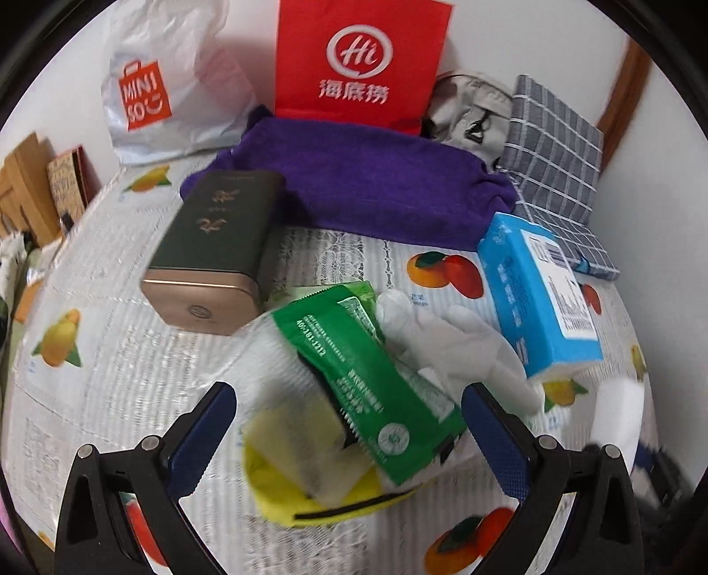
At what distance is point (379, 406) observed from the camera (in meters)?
0.137

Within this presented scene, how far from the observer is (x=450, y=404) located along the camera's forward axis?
0.448ft

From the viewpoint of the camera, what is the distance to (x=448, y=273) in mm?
248

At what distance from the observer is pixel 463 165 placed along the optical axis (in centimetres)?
33.3

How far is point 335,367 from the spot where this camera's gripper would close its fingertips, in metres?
0.019

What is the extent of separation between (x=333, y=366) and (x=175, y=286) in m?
0.103

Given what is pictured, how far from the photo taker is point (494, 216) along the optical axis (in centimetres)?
22.9

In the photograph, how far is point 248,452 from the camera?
0.115 metres

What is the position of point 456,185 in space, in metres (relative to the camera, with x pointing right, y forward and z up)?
(0.148, 0.330, 0.170)

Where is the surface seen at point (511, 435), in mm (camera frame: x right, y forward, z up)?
(52, 69, -41)

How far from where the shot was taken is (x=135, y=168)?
11.11 inches

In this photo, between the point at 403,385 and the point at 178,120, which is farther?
the point at 178,120

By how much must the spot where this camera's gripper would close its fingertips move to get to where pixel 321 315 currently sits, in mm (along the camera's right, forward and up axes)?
(-16, 32, 30)

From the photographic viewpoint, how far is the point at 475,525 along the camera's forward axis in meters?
0.130

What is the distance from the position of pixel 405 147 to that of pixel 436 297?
10.15 inches

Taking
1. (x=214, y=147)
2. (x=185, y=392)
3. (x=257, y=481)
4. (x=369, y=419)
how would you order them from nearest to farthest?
(x=257, y=481) → (x=369, y=419) → (x=185, y=392) → (x=214, y=147)

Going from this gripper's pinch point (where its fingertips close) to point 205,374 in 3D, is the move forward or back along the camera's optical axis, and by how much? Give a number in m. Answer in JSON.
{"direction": "forward", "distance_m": 0.032}

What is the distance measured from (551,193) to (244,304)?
1.600 feet

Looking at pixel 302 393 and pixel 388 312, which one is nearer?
pixel 302 393

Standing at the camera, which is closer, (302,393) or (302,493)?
(302,493)

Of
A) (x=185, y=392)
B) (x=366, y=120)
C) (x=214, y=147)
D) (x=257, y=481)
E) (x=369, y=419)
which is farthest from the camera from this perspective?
(x=366, y=120)

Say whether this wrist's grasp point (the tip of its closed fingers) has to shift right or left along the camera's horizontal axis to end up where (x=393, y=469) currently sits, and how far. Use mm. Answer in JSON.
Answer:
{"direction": "right", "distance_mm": 22}

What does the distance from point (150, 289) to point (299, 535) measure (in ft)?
0.578

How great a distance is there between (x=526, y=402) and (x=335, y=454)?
11.9cm

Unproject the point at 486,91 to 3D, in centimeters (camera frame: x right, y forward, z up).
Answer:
(21.0, 27.9, 33.1)

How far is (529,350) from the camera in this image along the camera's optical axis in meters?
0.179

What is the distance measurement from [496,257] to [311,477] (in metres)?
0.240
